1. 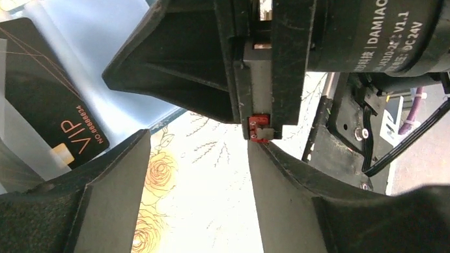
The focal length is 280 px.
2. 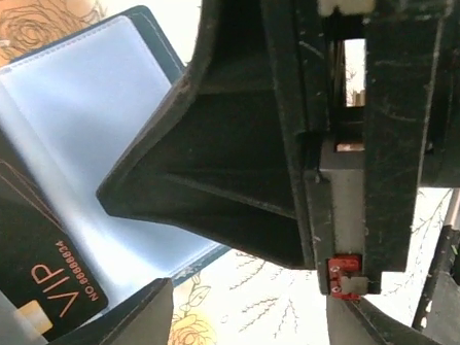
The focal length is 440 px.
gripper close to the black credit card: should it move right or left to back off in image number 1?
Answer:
right
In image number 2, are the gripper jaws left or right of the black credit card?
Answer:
right
